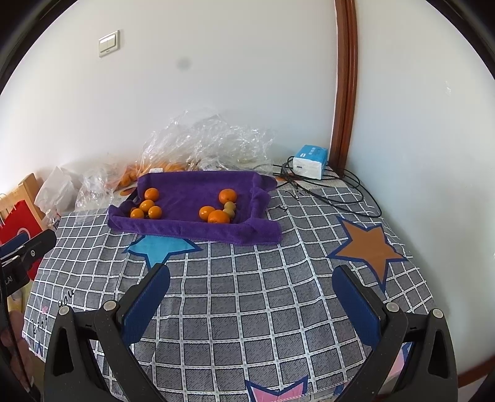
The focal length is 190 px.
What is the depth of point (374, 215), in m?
0.420
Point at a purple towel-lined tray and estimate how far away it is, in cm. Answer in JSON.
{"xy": [192, 228], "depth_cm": 34.8}
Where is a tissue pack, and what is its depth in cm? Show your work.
Pixel: (310, 161)
Edges: (293, 157), (325, 165)
Apparent size = sqrt((325 - 293)^2 + (165 - 157)^2) = 33 px
Actual size ≈ 9.5 cm
Distance from the camera = focal length * actual size / apparent size = 190 * 9.5 / 33 = 54.7 cm
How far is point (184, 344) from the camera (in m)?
0.202
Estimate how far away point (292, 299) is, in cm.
25.6
